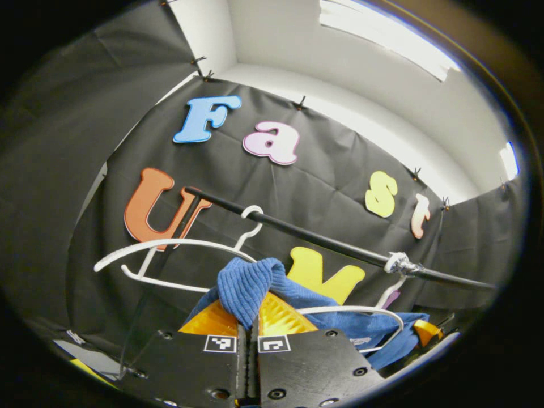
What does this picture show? It shows a gripper handling a blue garment near white hangers and a black rail, in front of a black backdrop with colourful letters.
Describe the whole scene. A gripper with yellow and black fingers is at a piece of blue fabric below a black rail with white hangers. Behind it, black sheets hang as a backdrop, decorated with large colourful letters. A white ceiling with a bright light shows above.
Please compute the straight-line distance between pixel <233, 291> and the black rail near <318, 238>. Report lengths in meters. No need to be exact. Leave out the unit. 0.15
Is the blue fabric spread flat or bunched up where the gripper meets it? It is bunched up between the gripper's fingers.
